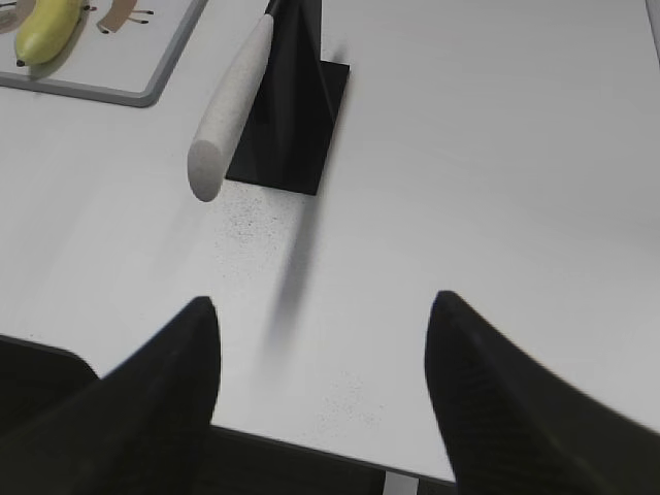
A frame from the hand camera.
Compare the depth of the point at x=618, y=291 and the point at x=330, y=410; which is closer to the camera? The point at x=330, y=410
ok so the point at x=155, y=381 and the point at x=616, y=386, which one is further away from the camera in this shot The point at x=616, y=386
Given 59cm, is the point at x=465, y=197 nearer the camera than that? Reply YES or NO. YES
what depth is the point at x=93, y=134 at Roughly 44.1cm
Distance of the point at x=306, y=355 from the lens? Roughly 34.6cm
